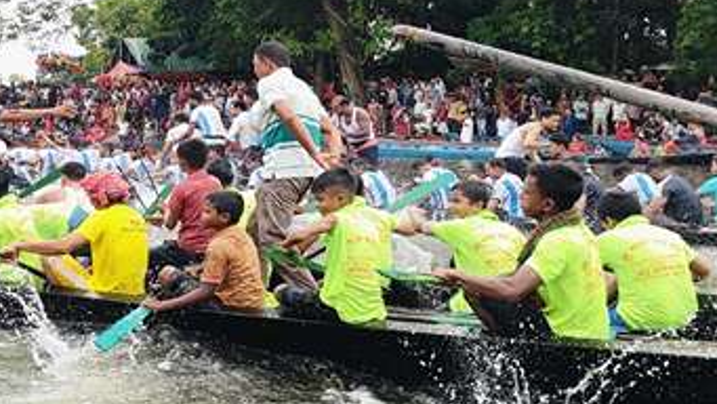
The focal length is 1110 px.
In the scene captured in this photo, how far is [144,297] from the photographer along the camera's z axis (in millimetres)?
6661

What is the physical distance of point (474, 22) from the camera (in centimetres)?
2218

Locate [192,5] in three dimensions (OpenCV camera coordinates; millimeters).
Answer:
(-4196, -4968, 27506)

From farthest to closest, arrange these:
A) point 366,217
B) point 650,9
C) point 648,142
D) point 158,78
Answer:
point 158,78, point 650,9, point 648,142, point 366,217

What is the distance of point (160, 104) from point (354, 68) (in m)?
5.05

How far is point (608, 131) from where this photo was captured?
64.5ft

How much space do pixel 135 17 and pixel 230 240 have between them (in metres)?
28.5

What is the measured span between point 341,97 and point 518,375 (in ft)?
61.0

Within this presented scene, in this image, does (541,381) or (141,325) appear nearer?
(541,381)

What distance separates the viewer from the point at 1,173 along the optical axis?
7051 millimetres

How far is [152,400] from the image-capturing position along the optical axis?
593cm

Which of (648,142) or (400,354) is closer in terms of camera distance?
(400,354)

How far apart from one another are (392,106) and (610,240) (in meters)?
17.0

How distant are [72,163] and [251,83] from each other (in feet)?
58.9

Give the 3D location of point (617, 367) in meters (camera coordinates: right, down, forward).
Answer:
(1.10, 0.70, 5.00)

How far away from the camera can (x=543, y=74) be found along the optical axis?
4.06m

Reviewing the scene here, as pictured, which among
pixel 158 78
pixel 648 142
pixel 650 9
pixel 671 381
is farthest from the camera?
pixel 158 78

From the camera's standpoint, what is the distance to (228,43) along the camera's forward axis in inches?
1031

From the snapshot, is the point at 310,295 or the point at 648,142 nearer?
the point at 310,295

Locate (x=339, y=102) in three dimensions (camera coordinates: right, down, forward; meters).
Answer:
(-0.38, -1.95, 21.58)

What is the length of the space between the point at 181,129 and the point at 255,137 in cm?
668

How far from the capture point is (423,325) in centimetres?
562

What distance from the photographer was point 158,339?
21.3 feet
